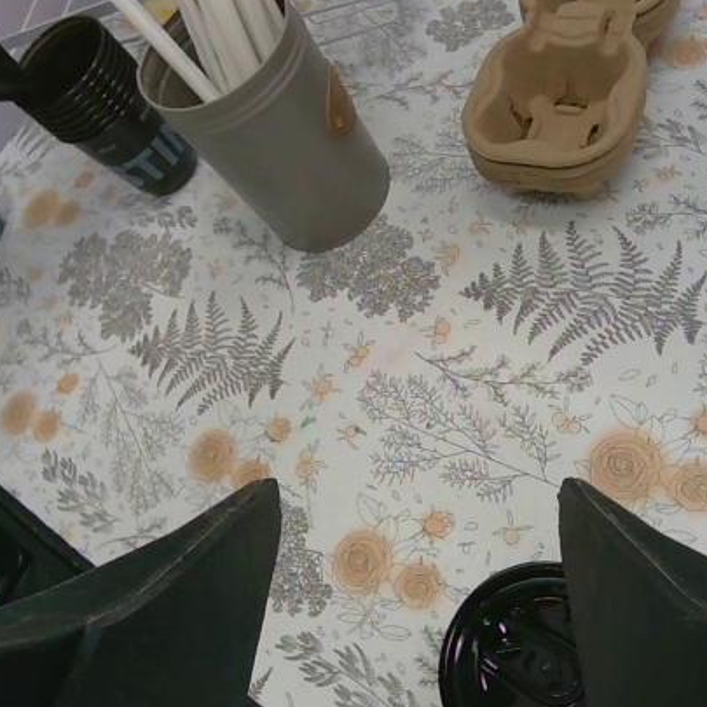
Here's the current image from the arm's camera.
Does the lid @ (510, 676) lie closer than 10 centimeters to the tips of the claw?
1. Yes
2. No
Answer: 2. No
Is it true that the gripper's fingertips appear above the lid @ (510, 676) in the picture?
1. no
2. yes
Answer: 2. yes
